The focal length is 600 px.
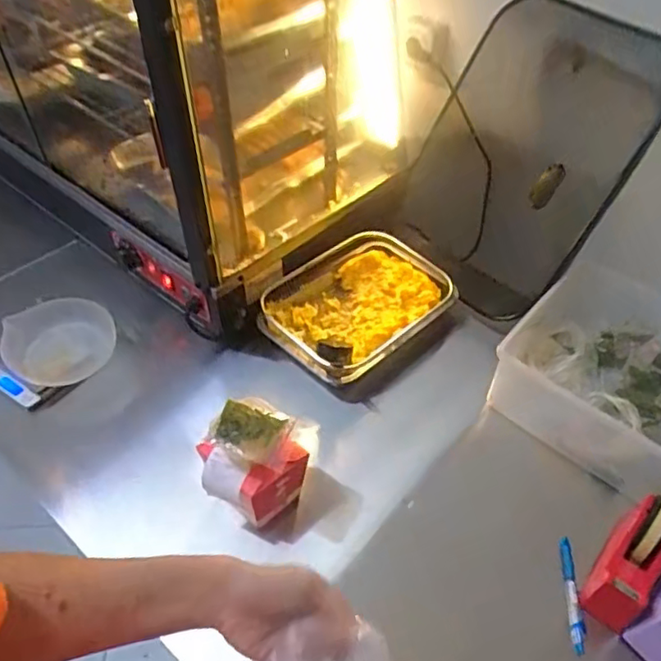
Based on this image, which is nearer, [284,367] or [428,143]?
[284,367]

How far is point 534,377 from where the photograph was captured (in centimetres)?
81.2

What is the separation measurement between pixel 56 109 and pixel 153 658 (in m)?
1.14

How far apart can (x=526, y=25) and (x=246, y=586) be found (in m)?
1.01

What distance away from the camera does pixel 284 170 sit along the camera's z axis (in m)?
1.01

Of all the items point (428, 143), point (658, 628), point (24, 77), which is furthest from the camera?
point (428, 143)

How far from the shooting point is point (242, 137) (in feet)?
3.00

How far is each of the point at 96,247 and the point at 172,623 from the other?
2.460 ft

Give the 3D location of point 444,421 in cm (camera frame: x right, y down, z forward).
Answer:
(17.5, 14.0, 89.7)

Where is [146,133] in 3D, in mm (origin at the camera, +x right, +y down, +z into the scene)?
(-286, -306, 982)

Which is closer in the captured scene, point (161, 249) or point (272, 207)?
point (161, 249)

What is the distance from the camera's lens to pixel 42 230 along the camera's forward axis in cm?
118.8

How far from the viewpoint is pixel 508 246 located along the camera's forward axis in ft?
3.90

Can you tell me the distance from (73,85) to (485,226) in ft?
2.45

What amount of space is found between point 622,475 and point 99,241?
0.88 meters

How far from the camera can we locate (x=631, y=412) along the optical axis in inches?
32.89

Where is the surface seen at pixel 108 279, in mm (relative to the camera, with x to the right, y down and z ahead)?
(-382, -86, 1071)

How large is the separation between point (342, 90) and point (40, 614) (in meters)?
0.97

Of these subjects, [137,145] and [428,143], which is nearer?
[137,145]

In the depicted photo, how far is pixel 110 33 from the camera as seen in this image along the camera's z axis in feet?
2.62

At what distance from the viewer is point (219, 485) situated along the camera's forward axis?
2.287 ft

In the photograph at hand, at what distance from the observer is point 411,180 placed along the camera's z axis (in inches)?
44.49

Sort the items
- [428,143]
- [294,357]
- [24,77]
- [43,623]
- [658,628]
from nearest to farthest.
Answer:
[43,623], [658,628], [294,357], [24,77], [428,143]
